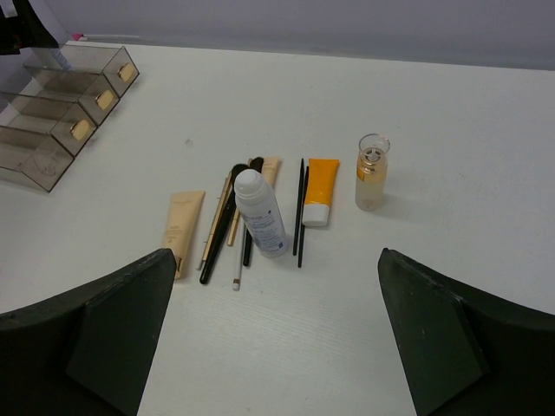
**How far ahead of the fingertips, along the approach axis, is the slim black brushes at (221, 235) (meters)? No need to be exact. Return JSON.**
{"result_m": 0.20}

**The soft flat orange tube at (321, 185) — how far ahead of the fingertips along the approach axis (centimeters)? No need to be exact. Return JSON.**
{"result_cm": 26}

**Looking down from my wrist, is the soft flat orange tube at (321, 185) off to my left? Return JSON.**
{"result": false}

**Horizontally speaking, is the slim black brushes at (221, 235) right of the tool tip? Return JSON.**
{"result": false}

